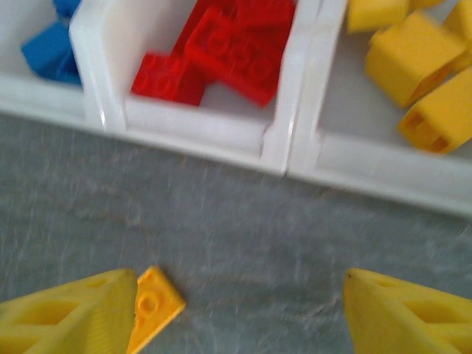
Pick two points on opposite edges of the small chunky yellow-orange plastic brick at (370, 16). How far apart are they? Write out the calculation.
Real size ≈ 3.3 cm
Endpoints: (347, 16), (405, 16)
Size in pixels = 405 − 347 = 58 px
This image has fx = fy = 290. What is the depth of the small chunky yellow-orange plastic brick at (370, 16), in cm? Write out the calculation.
Distance from the camera = focal length × real size / size in pixels = 290 × 3.3 / 58 = 16.5 cm
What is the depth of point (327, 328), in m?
0.17
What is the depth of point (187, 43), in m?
0.18
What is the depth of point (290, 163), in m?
0.16
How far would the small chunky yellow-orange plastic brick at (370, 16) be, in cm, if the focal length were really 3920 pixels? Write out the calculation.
Distance from the camera = focal length × real size / size in pixels = 3920 × 3.3 / 58 = 223.0 cm
